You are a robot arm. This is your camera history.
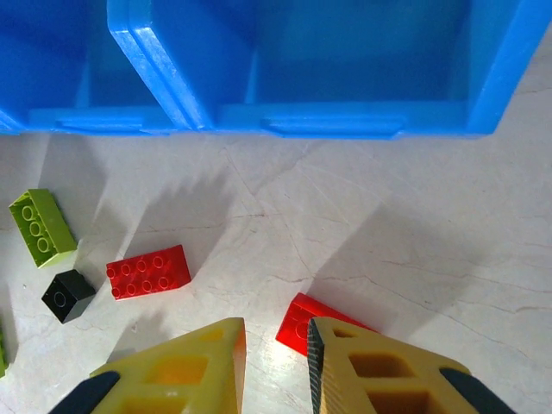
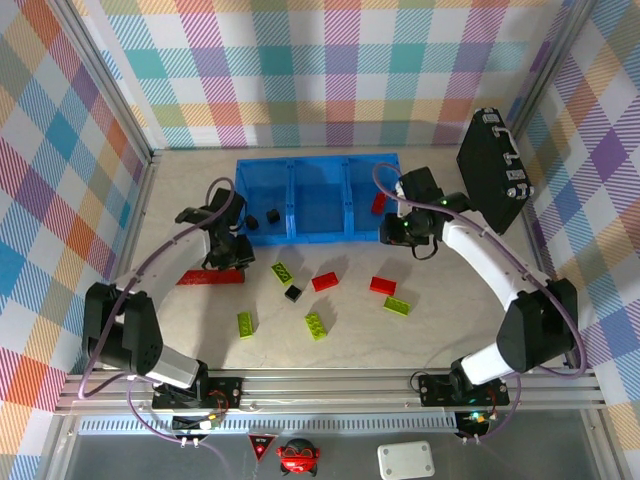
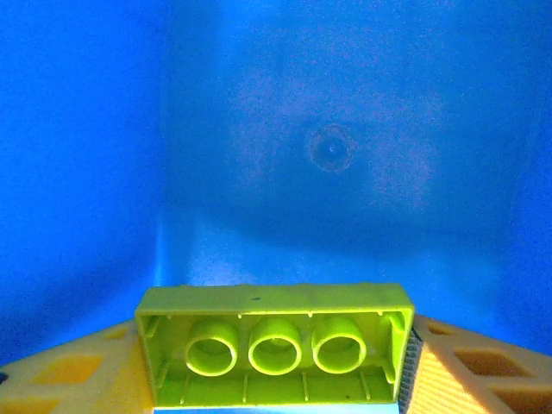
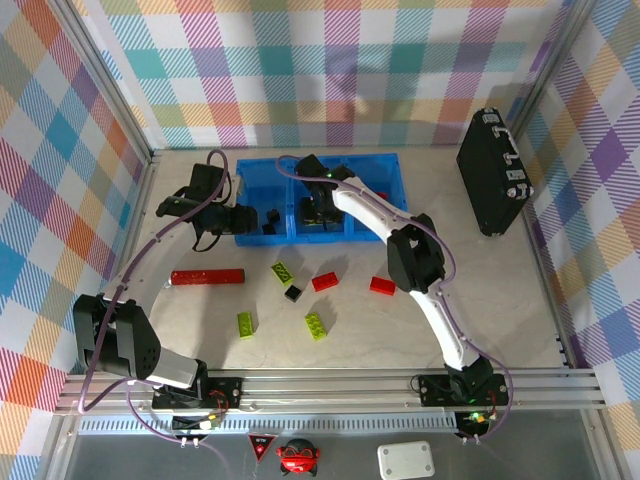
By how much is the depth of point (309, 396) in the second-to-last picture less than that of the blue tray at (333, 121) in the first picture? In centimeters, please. 9 cm
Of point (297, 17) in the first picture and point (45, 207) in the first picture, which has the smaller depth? point (297, 17) in the first picture
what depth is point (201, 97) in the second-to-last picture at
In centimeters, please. about 12 cm
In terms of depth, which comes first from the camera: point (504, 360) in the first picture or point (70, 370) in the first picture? point (504, 360) in the first picture
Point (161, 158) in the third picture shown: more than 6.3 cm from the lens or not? yes
